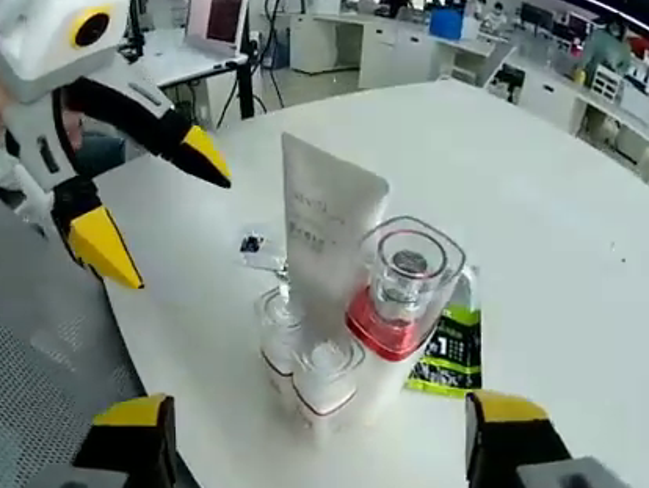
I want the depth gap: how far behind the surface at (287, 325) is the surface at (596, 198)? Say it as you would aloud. three hundred forty-one millimetres
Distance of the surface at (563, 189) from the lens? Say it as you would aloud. five hundred one millimetres
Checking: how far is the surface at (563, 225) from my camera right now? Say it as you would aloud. four hundred seventeen millimetres
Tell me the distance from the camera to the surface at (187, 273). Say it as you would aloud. three hundred twenty-six millimetres
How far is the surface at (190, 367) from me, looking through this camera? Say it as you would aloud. two hundred forty-nine millimetres
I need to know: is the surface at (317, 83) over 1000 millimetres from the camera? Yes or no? yes
